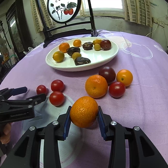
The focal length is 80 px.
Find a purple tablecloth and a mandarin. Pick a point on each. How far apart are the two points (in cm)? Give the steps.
Purple tablecloth: at (142, 103), depth: about 12.8 cm
Mandarin: at (84, 111), depth: about 9.2 cm
Gap in the image plane: about 11.7 cm
Depth gap = 12.8 - 9.2 = 3.6 cm
Total distance = sqrt(gap in the image plane^2 + depth gap^2) = sqrt(11.7^2 + 3.6^2) = 12.2 cm
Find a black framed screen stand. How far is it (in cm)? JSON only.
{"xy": [67, 34], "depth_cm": 42.3}
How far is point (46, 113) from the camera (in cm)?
15.0
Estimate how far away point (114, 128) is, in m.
0.069
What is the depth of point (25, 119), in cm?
9.2
